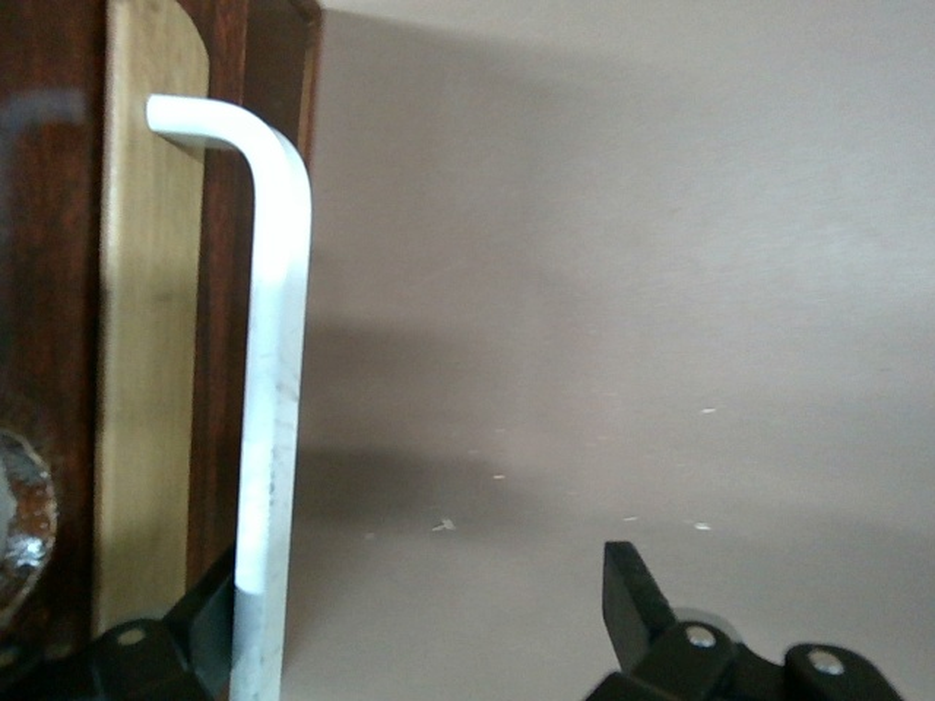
Please estimate the fingertips' distance from the white handle near (190, 120).
(A) 131 millimetres (B) 65 millimetres (C) 263 millimetres (D) 527 millimetres
A
